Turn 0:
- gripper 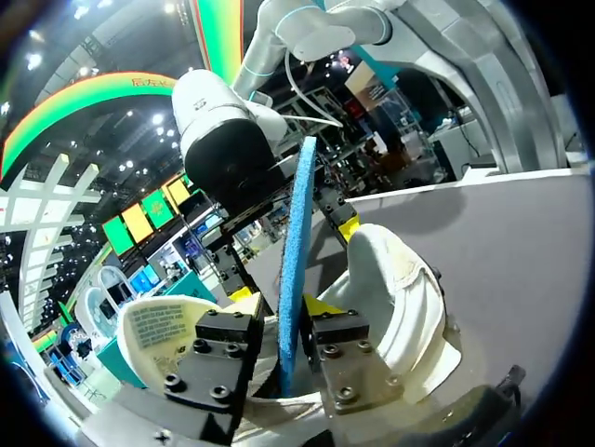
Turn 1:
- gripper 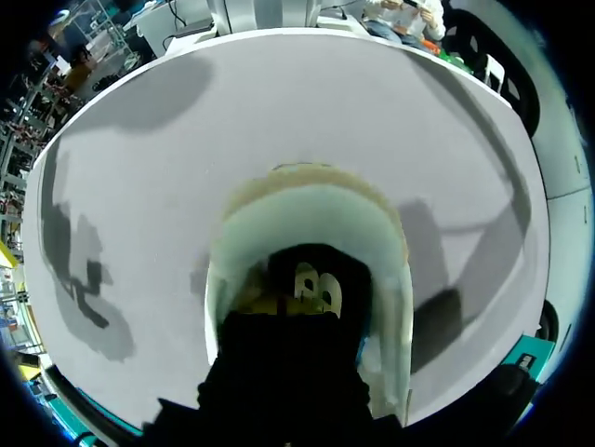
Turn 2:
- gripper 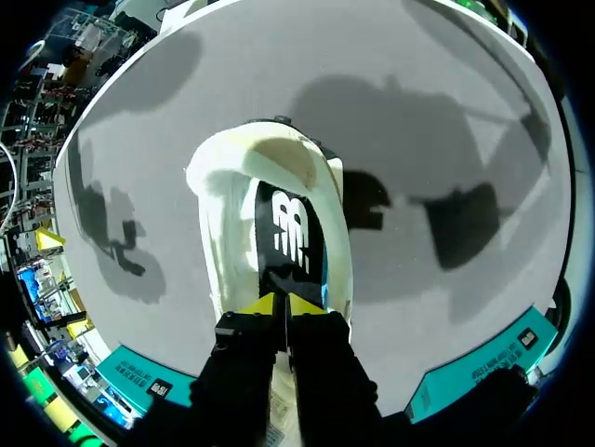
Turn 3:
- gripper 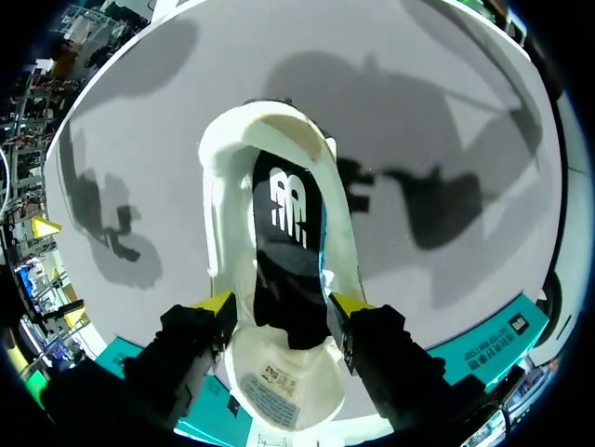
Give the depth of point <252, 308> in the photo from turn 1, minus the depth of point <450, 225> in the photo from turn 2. -0.05 metres.
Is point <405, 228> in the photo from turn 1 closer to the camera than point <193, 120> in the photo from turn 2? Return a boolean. True
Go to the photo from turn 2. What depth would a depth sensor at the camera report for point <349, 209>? 0.17 metres.
